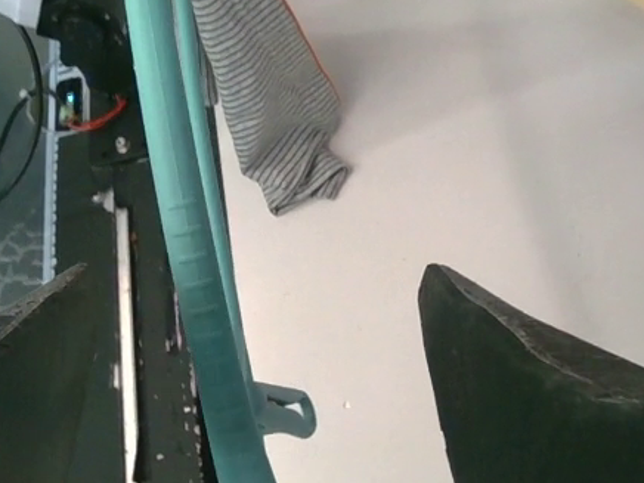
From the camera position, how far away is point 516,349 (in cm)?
9.8

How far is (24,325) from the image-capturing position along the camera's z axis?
0.10m

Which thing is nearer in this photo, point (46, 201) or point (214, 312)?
point (214, 312)

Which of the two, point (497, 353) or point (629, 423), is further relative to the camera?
point (497, 353)

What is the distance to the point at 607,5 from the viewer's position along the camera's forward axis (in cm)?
56.3

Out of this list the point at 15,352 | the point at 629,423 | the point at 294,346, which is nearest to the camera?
the point at 629,423

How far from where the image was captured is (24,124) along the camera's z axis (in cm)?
60.6

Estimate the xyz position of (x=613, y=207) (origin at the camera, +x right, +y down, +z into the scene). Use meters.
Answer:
(0.216, -0.026, 0.494)

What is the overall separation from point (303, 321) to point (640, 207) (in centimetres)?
26.4

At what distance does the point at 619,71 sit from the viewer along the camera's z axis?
53.6 cm

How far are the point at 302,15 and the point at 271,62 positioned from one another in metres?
0.19

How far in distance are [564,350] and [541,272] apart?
1.324 ft

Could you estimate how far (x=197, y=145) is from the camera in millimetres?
138

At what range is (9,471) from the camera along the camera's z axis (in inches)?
3.67

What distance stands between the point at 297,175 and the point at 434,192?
0.11 metres

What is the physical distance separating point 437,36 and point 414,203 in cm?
16.8

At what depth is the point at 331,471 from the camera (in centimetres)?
45.2

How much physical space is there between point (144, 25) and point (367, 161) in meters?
0.41

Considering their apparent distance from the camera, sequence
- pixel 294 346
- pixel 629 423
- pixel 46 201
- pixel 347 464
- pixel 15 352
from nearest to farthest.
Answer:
pixel 629 423 → pixel 15 352 → pixel 347 464 → pixel 294 346 → pixel 46 201

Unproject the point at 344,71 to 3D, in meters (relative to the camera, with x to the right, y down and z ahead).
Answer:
(0.020, -0.155, 0.577)

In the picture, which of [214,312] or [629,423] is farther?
[214,312]

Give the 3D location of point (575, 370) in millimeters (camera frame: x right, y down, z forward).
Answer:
(34, 17, 91)

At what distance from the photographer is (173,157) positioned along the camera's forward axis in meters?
0.14
